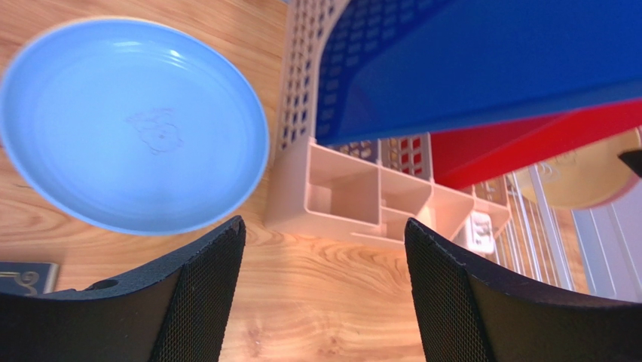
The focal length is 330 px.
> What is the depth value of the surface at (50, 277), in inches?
Around 8.6 inches.
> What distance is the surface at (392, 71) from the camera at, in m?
Around 0.302 meters.
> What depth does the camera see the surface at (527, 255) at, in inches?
Around 24.1 inches.
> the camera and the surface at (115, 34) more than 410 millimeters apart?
No.
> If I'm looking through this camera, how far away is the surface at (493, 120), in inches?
Around 7.4 inches.
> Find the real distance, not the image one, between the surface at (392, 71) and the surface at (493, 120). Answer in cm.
Around 13.7 centimeters.
